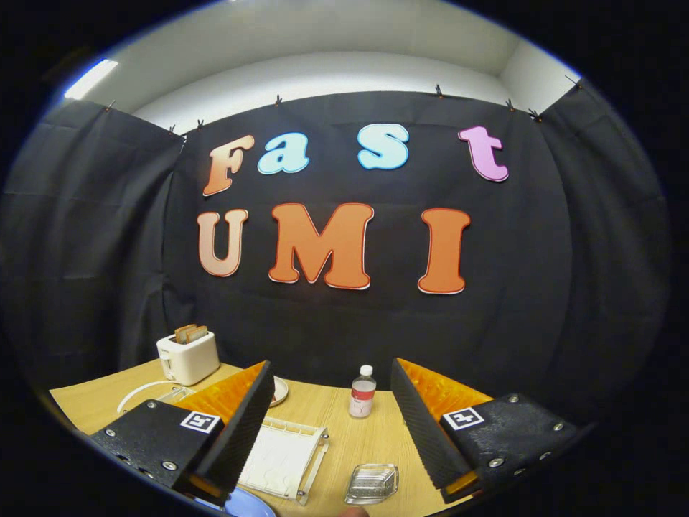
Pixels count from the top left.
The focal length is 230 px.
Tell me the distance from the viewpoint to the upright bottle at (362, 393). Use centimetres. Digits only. 44.4
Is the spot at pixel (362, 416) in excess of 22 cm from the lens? Yes
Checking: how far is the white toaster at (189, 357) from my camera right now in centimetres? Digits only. 49.8
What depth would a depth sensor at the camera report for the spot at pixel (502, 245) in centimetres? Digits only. 62.2
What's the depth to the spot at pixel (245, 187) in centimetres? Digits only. 80.0
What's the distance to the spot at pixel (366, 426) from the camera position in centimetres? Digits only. 42.4
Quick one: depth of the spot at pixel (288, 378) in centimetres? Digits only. 72.2
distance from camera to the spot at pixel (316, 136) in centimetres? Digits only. 75.3
